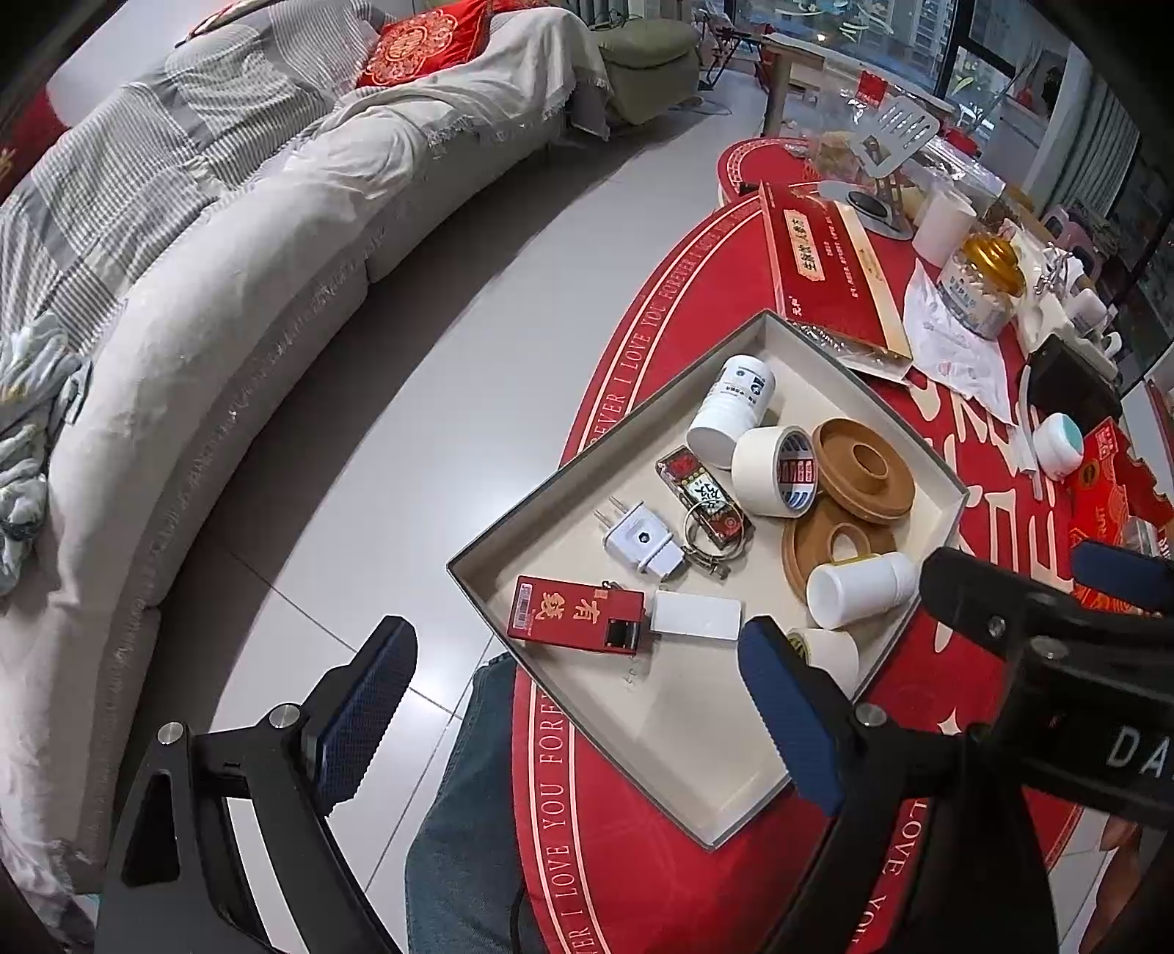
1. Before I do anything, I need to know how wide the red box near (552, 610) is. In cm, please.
3.3 centimetres.
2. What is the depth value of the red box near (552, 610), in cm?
22.8 centimetres.
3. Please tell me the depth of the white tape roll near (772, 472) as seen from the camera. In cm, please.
22.2 centimetres.
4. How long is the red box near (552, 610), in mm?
68 millimetres.
